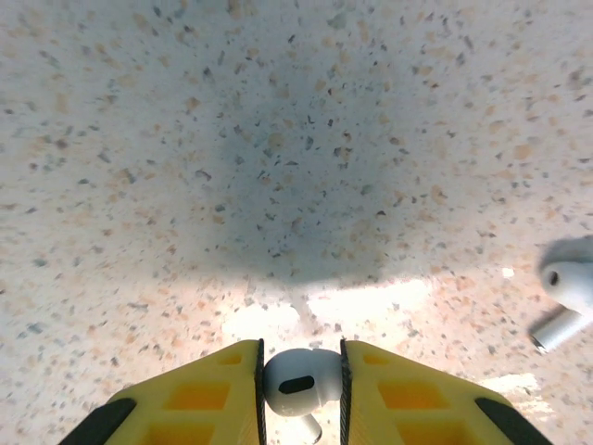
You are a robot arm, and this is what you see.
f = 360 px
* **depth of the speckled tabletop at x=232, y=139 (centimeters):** 10.0
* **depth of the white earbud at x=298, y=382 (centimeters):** 8.3
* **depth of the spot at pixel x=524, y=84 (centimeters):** 9.1
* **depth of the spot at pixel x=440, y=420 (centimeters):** 5.6
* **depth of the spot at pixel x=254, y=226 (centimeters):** 10.8
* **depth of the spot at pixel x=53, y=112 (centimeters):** 10.0
